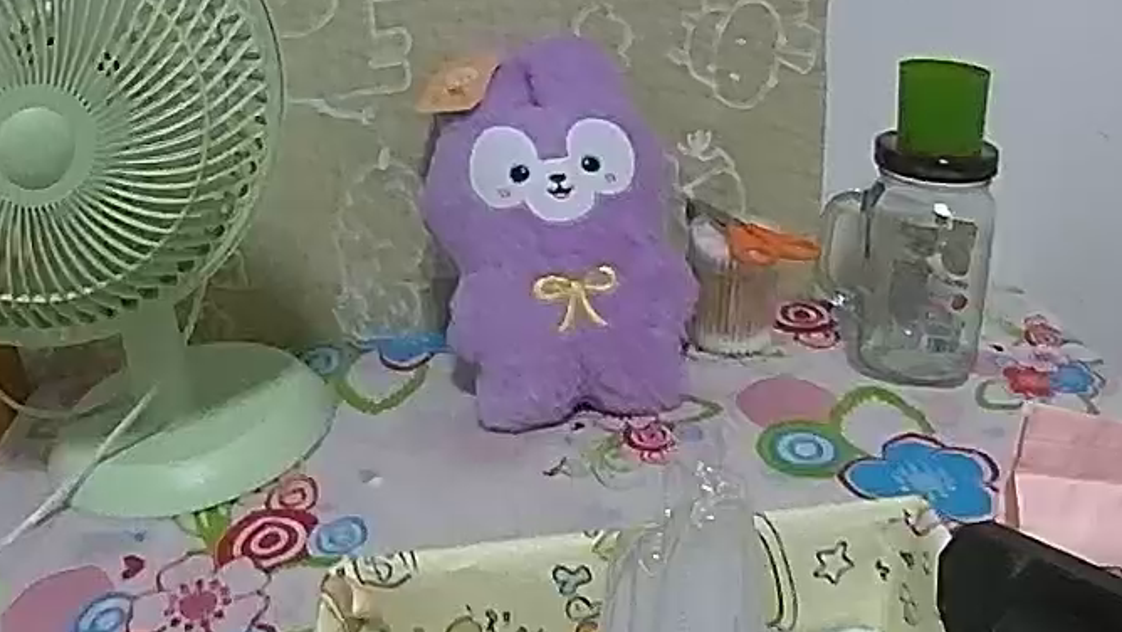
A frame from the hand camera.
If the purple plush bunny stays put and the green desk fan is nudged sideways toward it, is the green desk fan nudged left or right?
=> Right.
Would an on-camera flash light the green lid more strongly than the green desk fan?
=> No.
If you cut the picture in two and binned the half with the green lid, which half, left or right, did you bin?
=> Right.
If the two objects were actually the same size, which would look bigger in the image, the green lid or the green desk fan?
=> The green desk fan.
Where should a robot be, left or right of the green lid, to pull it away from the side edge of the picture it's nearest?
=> Left.
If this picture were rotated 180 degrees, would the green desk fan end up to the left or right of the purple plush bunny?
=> Right.
